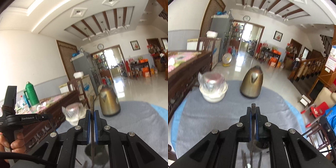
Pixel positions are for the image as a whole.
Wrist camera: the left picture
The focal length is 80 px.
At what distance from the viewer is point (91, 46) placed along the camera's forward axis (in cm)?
438.3

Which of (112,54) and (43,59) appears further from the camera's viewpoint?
(112,54)

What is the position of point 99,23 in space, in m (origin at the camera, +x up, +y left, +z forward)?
(2.465, -0.539, 2.449)

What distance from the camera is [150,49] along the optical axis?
294.8 cm

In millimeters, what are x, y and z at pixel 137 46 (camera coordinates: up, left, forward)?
(2202, -2881, 3330)

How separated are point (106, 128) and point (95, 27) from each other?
12.133ft

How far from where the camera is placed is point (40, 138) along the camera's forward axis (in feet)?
1.48

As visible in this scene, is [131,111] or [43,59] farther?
[43,59]

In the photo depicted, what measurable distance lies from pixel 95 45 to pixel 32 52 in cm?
362.5

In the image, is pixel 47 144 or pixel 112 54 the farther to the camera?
pixel 112 54

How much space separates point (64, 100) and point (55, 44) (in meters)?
2.45

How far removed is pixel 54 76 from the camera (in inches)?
85.73

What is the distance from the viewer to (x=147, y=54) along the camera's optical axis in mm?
3172

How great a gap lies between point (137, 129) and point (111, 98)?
0.27 meters

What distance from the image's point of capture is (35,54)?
1670 mm

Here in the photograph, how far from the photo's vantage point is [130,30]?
313.3cm

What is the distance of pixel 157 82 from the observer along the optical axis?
192.4cm
